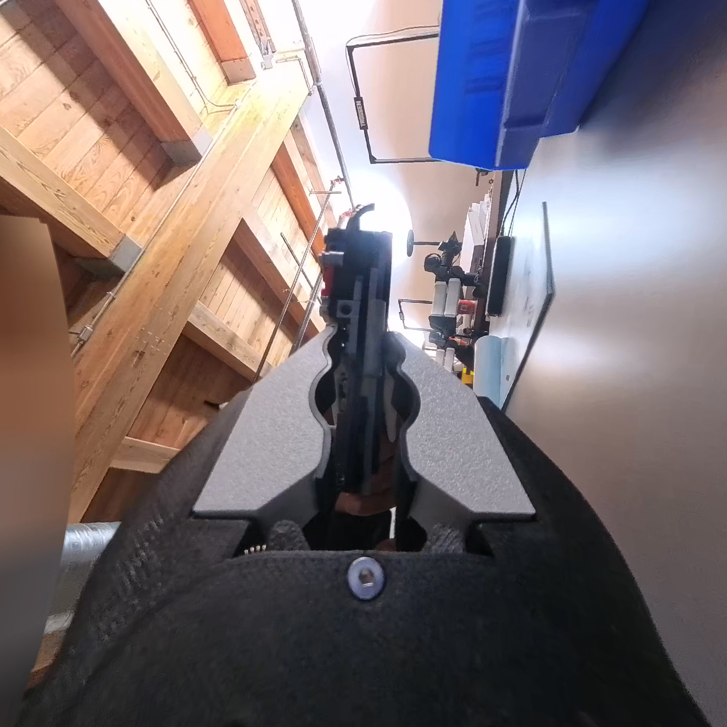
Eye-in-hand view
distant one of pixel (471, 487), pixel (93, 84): Pixel (93, 84)
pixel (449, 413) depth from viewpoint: 0.09 m
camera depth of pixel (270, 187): 3.96 m
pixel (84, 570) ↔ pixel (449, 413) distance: 2.28 m
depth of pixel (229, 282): 3.52 m
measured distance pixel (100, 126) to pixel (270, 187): 1.99 m
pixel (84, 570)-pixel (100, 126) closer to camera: Pixel (84, 570)
